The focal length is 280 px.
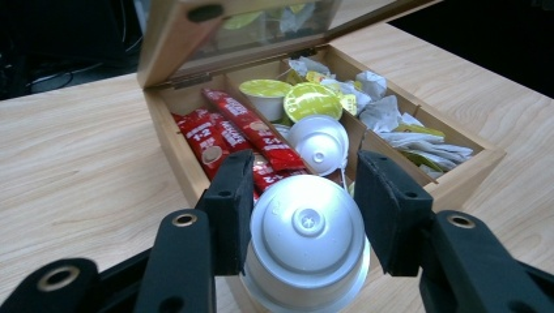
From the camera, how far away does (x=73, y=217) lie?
9.88 inches

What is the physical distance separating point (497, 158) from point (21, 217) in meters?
0.41

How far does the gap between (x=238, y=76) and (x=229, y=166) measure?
23.2 centimetres

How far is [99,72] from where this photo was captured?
1.67 metres

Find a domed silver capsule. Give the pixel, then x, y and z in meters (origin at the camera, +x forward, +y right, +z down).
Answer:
(306, 240), at (0.083, 0.009, 0.025)

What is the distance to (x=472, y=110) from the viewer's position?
409mm

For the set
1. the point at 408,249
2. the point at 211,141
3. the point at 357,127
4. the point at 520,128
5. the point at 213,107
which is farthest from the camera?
the point at 520,128

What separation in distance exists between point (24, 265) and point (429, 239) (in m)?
0.29

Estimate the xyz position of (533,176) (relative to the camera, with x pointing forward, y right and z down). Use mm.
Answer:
(317, 289, 22)

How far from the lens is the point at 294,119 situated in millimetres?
247

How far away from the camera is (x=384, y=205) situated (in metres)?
0.07

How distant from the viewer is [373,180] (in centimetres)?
8.1

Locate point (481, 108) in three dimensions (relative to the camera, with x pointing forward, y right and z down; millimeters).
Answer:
(413, 300, -71)

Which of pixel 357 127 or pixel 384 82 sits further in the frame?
pixel 384 82

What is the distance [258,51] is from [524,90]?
454 mm

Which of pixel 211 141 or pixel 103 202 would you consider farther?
pixel 103 202

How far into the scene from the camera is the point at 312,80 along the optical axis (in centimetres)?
32.5

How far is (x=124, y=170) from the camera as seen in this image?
0.960 ft
